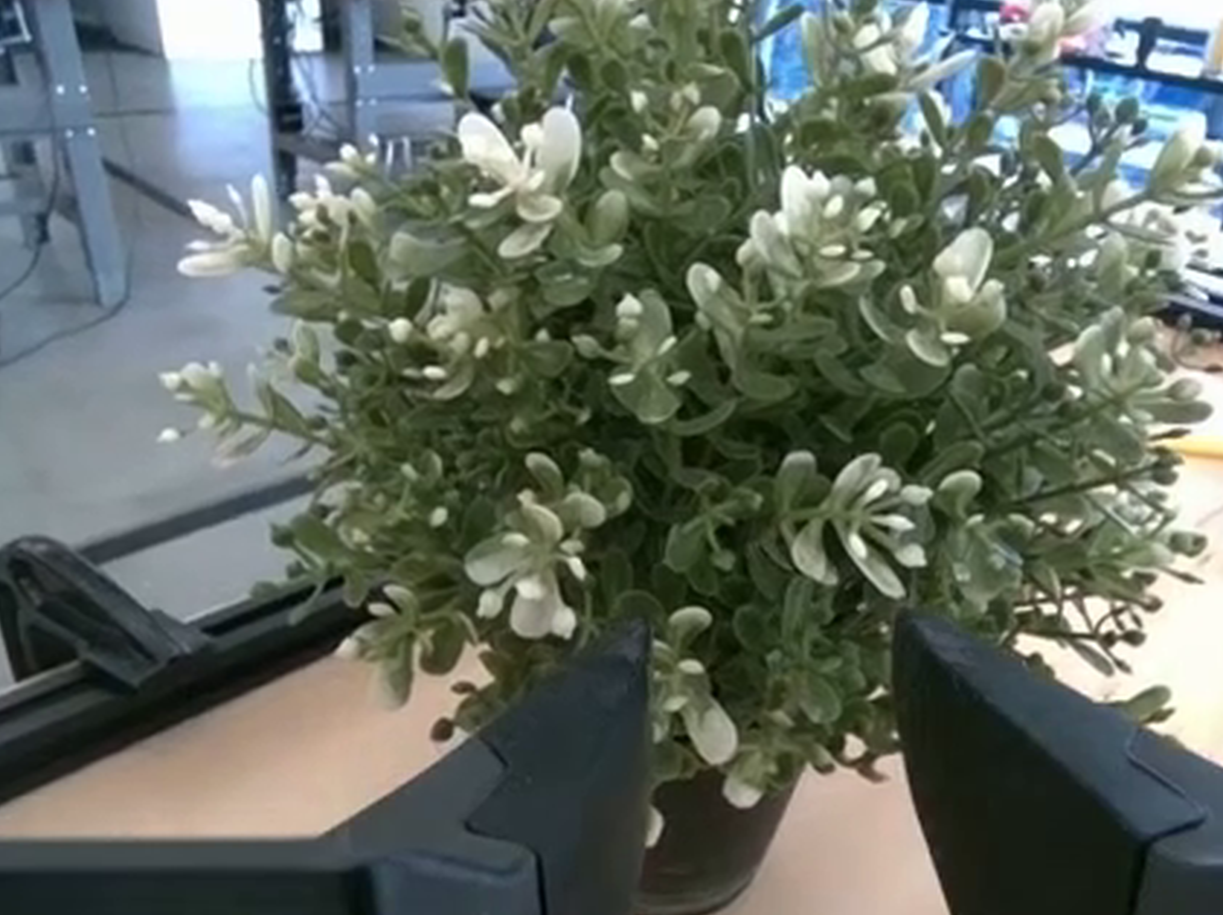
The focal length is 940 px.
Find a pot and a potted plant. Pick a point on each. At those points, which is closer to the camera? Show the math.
Pot: pixel (704, 861), depth ≈ 23.1 cm
Potted plant: pixel (721, 379), depth ≈ 14.7 cm
Comparison: 14.7 < 23.1
Answer: potted plant
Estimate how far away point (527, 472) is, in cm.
15.5
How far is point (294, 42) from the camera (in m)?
2.940
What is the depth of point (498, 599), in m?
0.126
